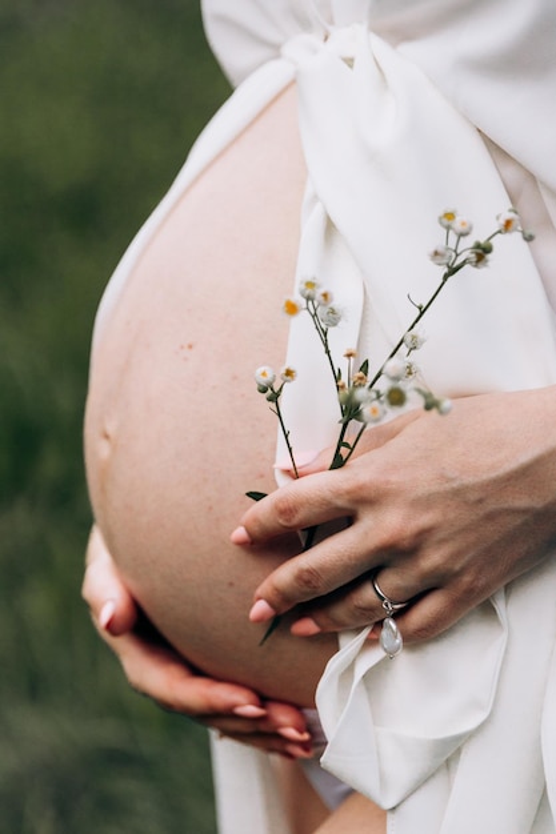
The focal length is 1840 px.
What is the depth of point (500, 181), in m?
0.764
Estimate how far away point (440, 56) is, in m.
0.786
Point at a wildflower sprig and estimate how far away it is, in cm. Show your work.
Position in the image: (399, 360)
Edges: (263, 640), (511, 208)
Size in pixels = √((511 - 263)² + (640 - 208)²) = 498 px
Actual size ≈ 19.0 cm
Distance = focal length × actual size / size in pixels = 1840 × 19.0 / 498 = 70.2 cm
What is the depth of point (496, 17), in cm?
76.4
